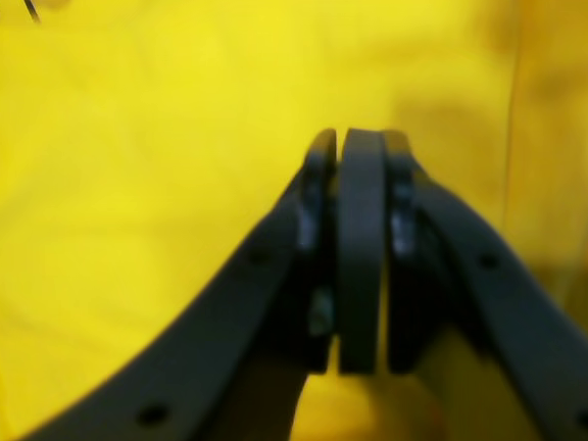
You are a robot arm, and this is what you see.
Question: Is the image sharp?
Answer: No, it's blurry

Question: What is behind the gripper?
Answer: A creased yellow surface

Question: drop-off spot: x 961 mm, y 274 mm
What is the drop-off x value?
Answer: 961 mm

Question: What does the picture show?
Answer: A blurry close-up of dark gripper fingers over a creased, bright yellow surface that looks like cloth.

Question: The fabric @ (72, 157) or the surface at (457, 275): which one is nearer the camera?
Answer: the surface at (457, 275)

